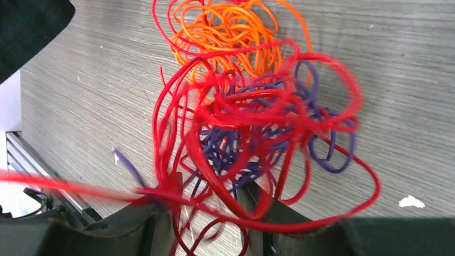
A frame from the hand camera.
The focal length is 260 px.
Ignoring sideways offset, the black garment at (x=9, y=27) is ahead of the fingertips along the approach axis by 102 millimeters.
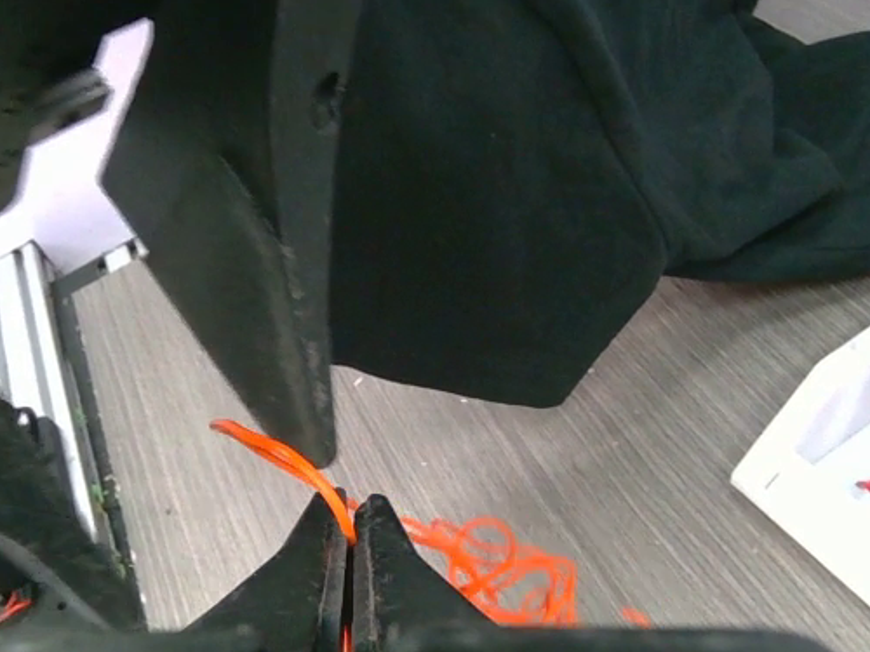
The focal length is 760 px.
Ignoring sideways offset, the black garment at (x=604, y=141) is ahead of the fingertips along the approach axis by 165 millimeters.
